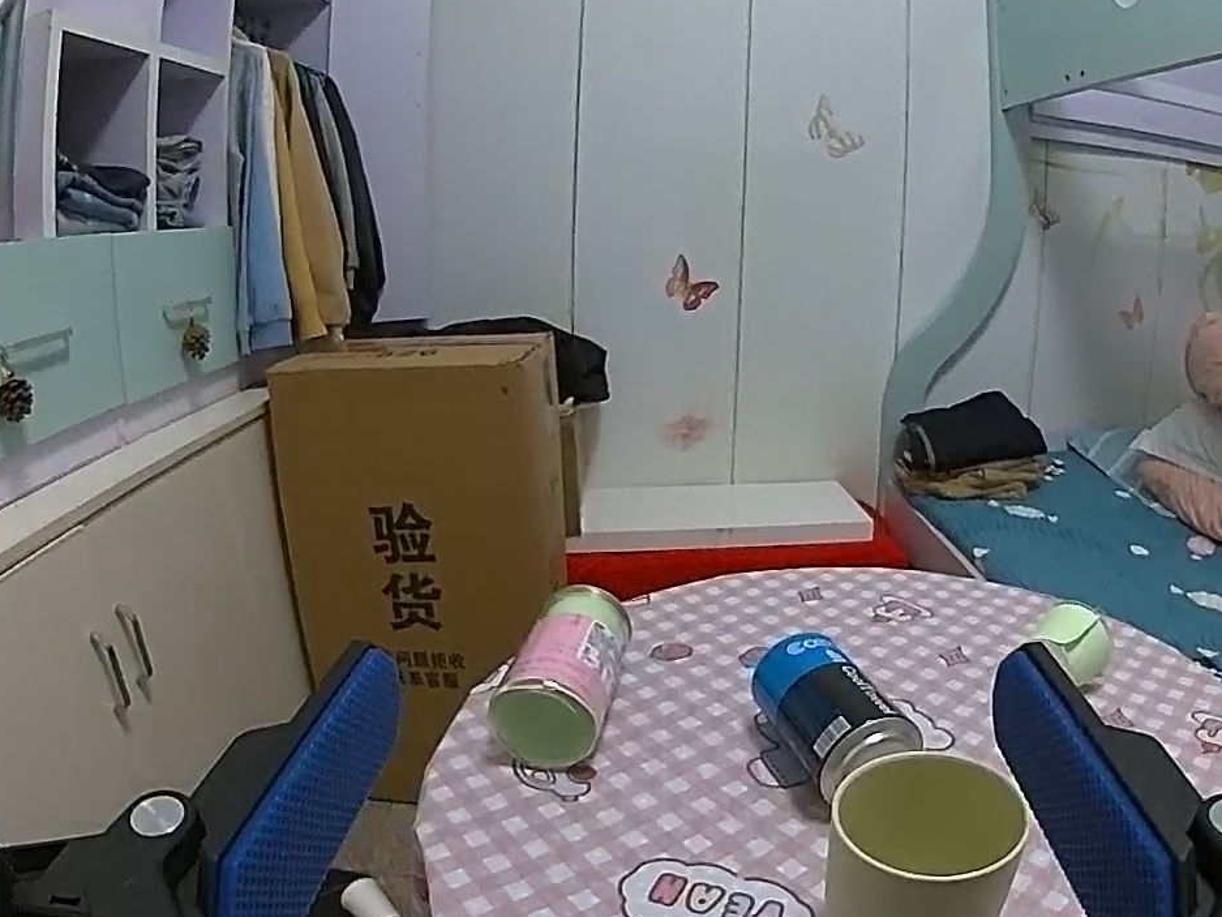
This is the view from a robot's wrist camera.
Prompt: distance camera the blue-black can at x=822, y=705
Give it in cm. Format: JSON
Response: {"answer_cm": 43.3}

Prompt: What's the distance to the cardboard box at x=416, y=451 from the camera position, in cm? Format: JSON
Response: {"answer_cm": 118.5}

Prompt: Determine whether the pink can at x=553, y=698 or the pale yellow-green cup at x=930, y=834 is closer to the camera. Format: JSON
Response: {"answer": "pale yellow-green cup"}

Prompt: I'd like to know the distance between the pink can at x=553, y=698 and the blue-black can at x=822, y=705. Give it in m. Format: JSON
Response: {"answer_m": 0.155}

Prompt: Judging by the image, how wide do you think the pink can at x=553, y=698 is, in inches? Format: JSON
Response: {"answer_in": 2.5}

